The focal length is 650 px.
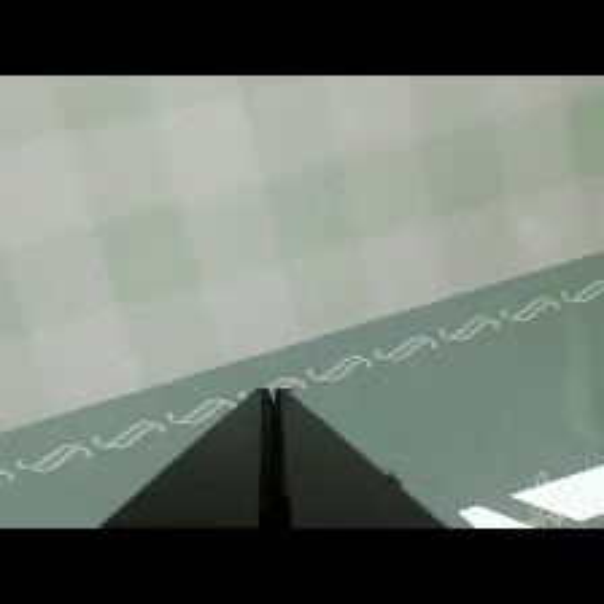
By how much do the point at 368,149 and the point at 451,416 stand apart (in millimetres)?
141

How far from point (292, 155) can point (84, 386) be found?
0.142 m

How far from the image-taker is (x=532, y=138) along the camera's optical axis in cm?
32.2

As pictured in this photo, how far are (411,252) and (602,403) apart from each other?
139 millimetres

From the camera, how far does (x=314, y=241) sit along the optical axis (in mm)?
307

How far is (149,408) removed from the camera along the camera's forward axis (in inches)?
11.84

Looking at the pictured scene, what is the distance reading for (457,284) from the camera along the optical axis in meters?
0.325

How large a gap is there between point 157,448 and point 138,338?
5.3 centimetres

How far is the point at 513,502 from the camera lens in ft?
1.131

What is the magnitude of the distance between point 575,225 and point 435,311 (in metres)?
0.087

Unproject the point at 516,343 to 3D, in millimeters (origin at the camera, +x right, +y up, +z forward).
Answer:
(122, -16, 336)

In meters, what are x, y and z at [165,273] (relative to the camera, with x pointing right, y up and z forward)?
(-0.053, 0.018, 0.295)

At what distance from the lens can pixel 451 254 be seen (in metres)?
0.322

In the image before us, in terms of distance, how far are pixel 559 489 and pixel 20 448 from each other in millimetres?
276

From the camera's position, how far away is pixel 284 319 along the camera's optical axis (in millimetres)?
309

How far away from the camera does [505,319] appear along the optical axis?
0.334 m

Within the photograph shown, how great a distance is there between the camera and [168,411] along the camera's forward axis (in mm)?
303

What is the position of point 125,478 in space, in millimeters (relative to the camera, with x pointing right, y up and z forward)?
(-73, -78, 302)
